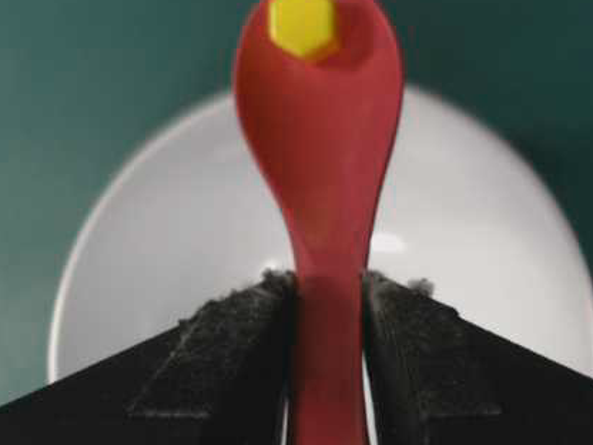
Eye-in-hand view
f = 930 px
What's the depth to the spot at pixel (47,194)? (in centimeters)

34.7

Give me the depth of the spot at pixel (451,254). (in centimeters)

28.4

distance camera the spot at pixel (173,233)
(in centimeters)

28.9

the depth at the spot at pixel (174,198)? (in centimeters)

28.3

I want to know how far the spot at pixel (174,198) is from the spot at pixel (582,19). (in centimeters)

14.9

